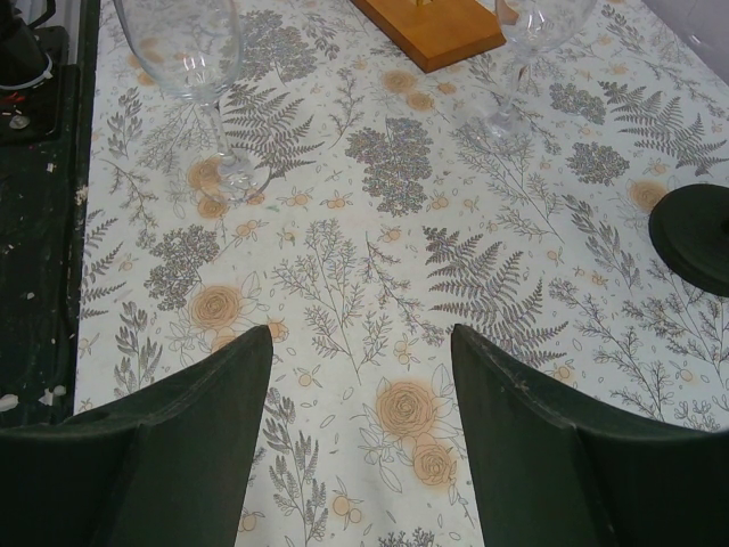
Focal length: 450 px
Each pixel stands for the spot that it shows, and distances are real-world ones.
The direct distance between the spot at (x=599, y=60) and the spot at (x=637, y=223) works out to 0.244 metres.
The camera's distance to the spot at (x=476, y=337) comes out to 0.127 metres.
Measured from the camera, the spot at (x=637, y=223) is 0.409 metres away.
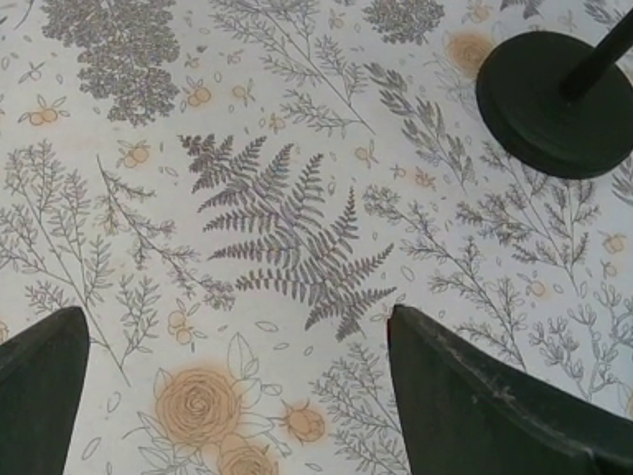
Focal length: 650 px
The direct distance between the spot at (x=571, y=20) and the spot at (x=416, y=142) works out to 0.185 metres.
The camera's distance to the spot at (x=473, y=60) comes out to 0.477 metres.
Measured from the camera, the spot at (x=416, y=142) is 0.434 metres away.
